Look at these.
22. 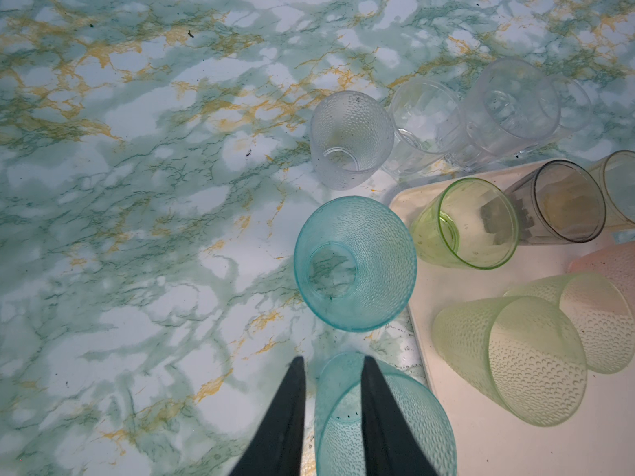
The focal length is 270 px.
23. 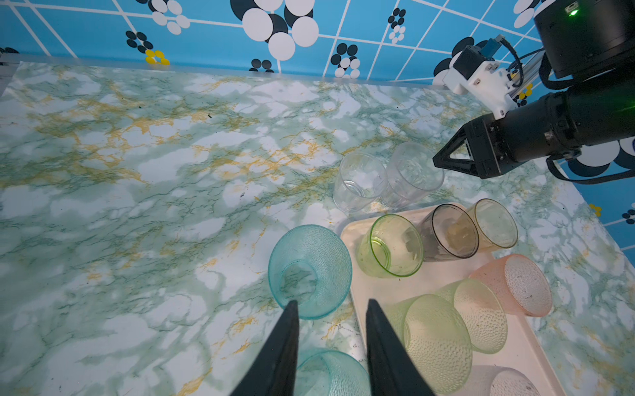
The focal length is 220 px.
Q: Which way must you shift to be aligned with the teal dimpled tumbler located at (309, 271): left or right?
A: left
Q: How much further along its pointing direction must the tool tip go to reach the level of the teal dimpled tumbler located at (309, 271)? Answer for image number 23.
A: approx. 16.8 cm
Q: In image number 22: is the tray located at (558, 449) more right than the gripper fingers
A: yes
